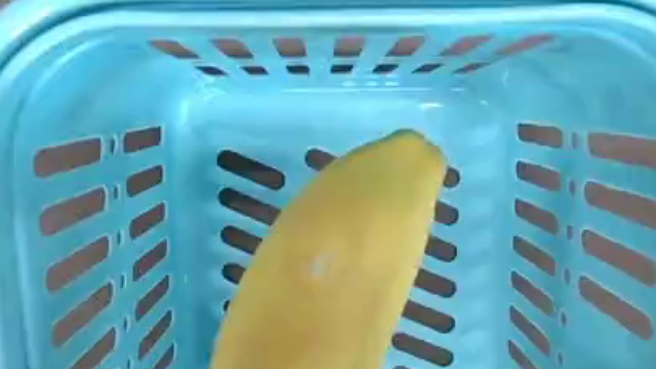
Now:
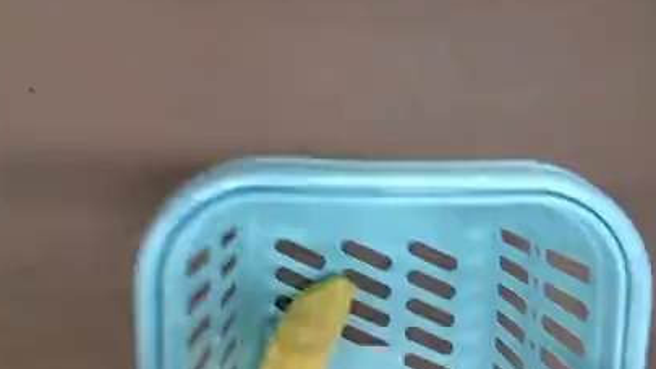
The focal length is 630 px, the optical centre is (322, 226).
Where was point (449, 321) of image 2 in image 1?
[451, 254]
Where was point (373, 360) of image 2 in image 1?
hidden
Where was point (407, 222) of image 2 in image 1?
[392, 122]
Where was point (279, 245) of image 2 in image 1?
[222, 157]
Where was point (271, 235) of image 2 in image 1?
[210, 144]
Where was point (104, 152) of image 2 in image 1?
out of view
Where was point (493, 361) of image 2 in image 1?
[509, 304]
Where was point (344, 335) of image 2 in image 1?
hidden
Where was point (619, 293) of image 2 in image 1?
out of view
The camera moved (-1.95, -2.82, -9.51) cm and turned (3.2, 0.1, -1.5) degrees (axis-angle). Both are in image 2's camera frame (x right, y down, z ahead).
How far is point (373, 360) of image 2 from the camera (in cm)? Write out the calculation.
Match in image 1: hidden, so can't triangulate
Estimated depth ~ 40.0 cm
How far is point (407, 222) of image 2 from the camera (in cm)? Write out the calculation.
Match in image 1: (392, 122)
Lens distortion: small
Corrected for the turn = (392, 122) rotated by (-3.2, -0.1, 1.5) degrees = (393, 160)
Parallax in y = 160 - 222 = -62 px
Pixels from centre = 160 - 226 = -66 px
Depth = (focal length * move down - pixels from centre * move ahead) / parallax = (630 * (-2.82) - (-66) * (-9.51)) / (-62) = (-1776.6 - 627.66) / (-62) = -2404.26 / (-62) = 38.8 cm
